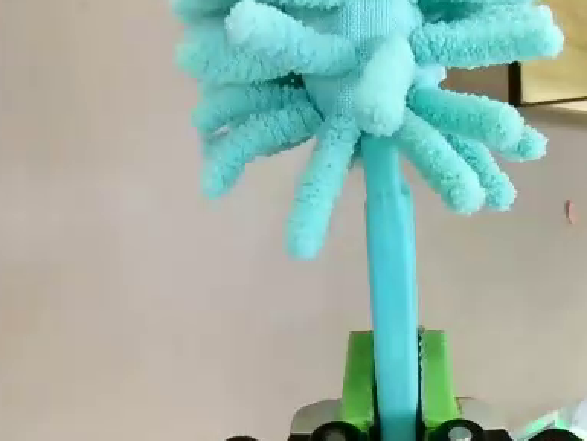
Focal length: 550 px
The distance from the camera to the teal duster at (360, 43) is 4.4 in.
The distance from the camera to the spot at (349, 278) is 19.5 in.
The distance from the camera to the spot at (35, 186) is 14.4 in.
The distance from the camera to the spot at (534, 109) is 24.2 in.
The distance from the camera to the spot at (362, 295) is 19.9 in.
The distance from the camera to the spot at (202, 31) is 4.9 in.
